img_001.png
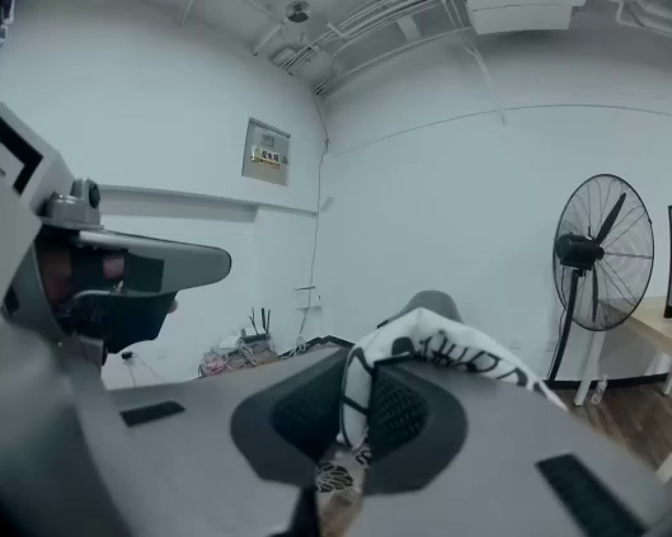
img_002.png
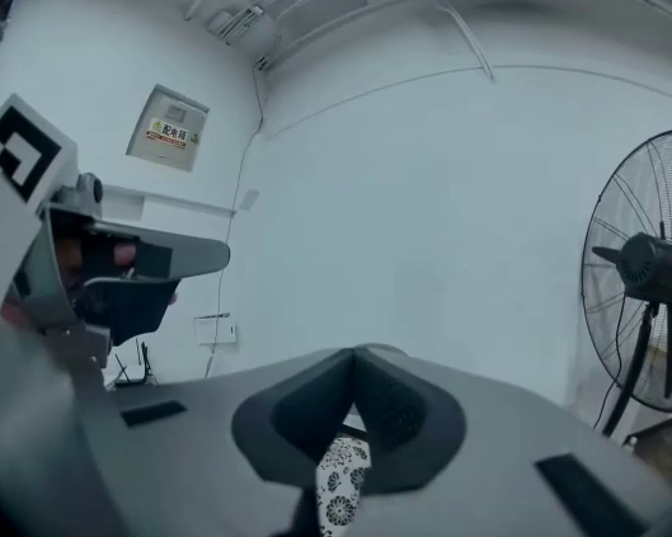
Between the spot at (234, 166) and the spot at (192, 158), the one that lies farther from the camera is the spot at (234, 166).
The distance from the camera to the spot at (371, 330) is 101 centimetres.
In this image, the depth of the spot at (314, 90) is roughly 121 centimetres.
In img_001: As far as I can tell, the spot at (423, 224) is 150 centimetres from the camera.
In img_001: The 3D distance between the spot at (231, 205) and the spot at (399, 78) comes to 217 centimetres.
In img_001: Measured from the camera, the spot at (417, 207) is 152 centimetres away.
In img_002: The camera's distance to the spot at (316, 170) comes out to 119 centimetres.
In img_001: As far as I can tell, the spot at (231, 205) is 155 centimetres from the camera.
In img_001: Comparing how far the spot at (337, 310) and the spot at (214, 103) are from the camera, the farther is the spot at (337, 310).
